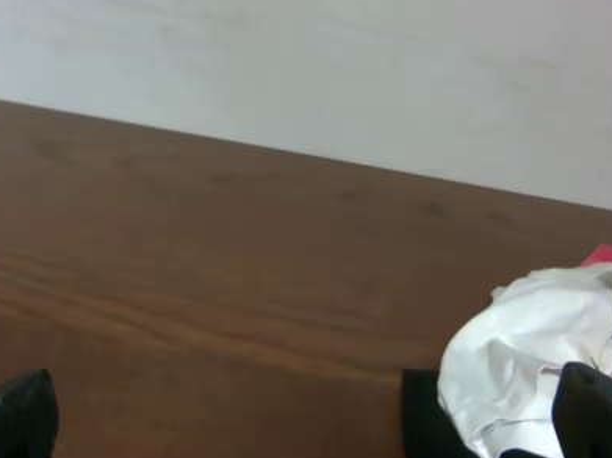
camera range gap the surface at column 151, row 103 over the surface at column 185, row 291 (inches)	9.1
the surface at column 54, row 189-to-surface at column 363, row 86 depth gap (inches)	3.9
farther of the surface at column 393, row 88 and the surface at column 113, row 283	surface at column 393, row 88
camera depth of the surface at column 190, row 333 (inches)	13.3
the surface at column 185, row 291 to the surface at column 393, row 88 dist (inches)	13.1
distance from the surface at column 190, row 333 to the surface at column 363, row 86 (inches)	13.8
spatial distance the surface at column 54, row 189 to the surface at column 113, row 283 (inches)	6.1
